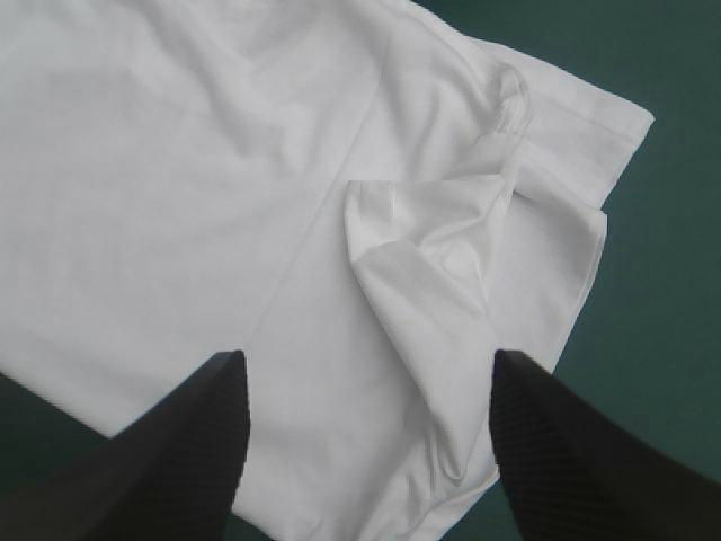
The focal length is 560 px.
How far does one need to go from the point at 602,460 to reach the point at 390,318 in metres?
0.232

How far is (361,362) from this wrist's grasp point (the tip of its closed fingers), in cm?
20.9

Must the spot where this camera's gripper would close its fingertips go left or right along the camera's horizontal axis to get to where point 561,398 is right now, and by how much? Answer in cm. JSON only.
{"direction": "right", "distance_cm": 3.3}

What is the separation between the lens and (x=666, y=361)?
1.025 feet

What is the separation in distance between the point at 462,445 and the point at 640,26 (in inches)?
10.97

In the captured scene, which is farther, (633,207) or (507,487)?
(633,207)

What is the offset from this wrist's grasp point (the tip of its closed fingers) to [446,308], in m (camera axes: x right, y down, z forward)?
(0.047, 0.003, 0.186)

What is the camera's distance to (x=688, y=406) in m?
0.306

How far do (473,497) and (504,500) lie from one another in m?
0.018

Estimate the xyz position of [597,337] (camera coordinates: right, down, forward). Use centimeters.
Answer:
(13.6, 5.3, 31.9)

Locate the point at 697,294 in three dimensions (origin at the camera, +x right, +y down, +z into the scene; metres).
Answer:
(0.191, 0.029, 0.318)

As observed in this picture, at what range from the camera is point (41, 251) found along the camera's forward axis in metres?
0.361

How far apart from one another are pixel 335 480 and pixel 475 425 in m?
0.087

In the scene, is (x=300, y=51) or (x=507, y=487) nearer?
(x=507, y=487)

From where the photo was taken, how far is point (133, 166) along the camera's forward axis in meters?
0.368

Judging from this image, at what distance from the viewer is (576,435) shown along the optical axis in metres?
0.084

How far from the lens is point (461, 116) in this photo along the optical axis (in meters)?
0.342

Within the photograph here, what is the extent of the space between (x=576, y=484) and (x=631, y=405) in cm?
26.6

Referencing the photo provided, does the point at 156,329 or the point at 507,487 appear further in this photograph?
the point at 156,329

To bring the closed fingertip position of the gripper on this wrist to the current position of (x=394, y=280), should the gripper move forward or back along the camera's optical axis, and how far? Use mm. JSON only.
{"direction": "forward", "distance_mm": 191}

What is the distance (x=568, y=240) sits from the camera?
12.79 inches

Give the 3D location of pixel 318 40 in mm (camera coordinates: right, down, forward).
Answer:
(-27, -136, 372)

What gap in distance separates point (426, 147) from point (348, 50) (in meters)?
0.086

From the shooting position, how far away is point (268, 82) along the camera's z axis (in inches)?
14.56

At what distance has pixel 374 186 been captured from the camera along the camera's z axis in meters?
0.338
